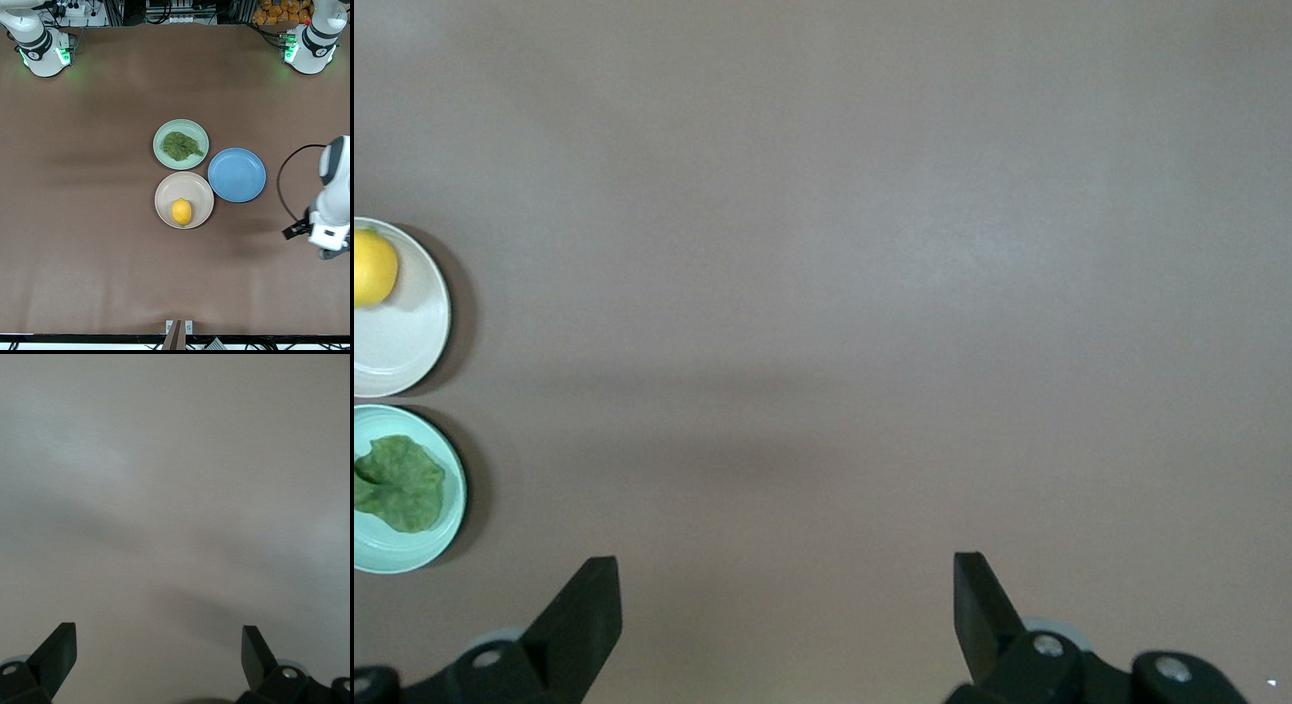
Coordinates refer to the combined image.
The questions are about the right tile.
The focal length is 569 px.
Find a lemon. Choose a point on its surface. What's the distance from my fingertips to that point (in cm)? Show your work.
Where the fingertips would meet: pixel (789, 560), depth ≈ 16.4 cm
Lemon: pixel (370, 267), depth ≈ 58.9 cm
Ahead = object depth - fingertip depth = 58.9 - 16.4 = 42.5 cm
Right of the fingertips ≈ -46.7 cm
Down from the fingertips ≈ -15.1 cm
Total distance = sqrt(ahead^2 + right^2 + down^2) = sqrt(42.5^2 + (-46.7)^2 + (-15.1)^2) = 64.9 cm
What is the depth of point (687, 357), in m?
0.625
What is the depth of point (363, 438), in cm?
64.5
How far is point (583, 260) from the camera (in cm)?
62.1
